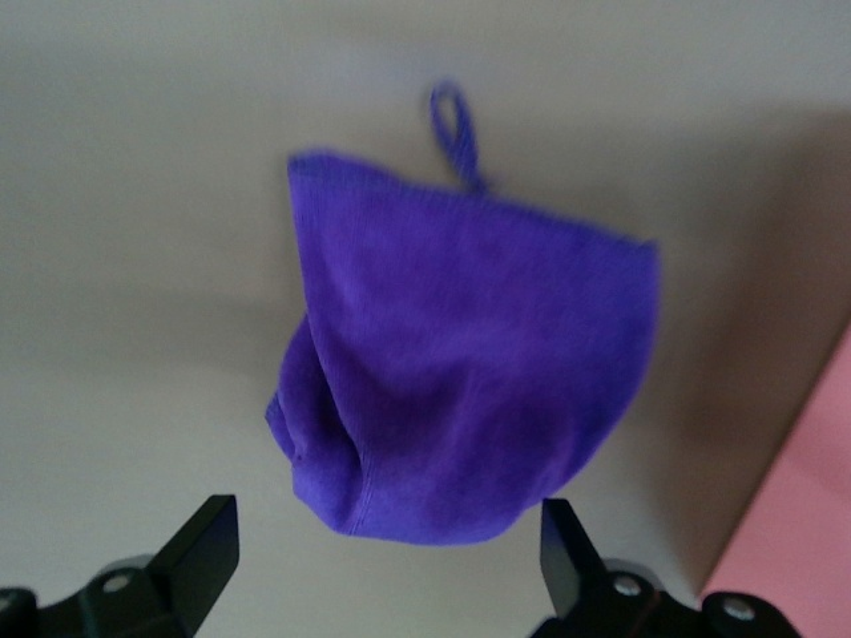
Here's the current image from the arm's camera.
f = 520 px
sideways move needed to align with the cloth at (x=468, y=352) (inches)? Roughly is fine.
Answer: Right: 1 inch.
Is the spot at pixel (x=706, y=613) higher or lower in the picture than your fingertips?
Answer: The spot at pixel (x=706, y=613) is lower in the picture.
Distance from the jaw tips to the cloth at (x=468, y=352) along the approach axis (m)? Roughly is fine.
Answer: 0.05 meters.
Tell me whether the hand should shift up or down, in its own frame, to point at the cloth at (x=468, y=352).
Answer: Move the gripper up.
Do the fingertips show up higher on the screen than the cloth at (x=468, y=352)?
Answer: No.
